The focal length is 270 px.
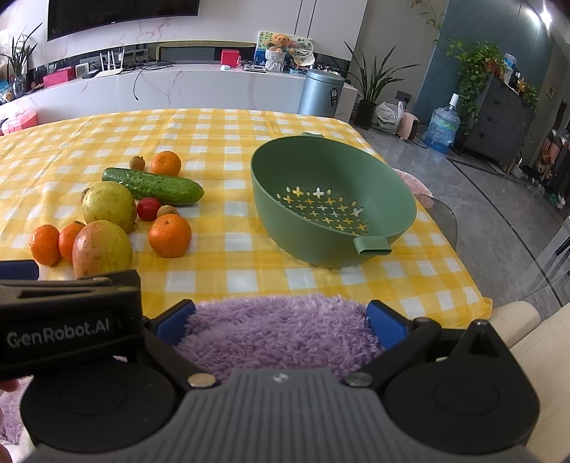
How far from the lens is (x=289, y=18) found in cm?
142.1

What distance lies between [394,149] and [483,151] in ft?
4.88

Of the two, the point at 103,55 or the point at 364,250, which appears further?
the point at 103,55

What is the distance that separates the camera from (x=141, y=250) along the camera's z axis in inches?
10.50

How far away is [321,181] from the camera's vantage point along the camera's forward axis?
0.39m

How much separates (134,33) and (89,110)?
640mm

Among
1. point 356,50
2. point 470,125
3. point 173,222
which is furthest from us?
point 470,125

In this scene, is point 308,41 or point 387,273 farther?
point 308,41

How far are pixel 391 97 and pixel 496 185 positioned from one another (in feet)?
4.38

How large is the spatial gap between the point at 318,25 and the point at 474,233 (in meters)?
1.76

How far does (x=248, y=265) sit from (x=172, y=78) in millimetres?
1682

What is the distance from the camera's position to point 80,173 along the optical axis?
0.34 metres

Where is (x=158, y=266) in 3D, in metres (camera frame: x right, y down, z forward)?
(-0.128, 0.029, 0.257)

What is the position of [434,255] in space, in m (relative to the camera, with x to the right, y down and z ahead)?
(0.228, 0.024, 0.352)

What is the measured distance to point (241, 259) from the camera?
0.935ft

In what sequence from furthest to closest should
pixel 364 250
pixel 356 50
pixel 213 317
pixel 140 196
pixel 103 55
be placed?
pixel 356 50, pixel 103 55, pixel 140 196, pixel 364 250, pixel 213 317

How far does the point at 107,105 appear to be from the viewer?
1365mm

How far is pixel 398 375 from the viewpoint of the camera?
0.06 metres

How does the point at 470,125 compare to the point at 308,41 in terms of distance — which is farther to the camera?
the point at 470,125

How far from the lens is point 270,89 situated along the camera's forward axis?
1.60 metres

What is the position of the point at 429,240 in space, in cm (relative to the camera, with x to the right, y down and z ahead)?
(23.0, 0.2, 37.3)

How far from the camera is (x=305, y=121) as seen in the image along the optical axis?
0.62m

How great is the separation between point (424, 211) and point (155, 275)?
0.43 meters
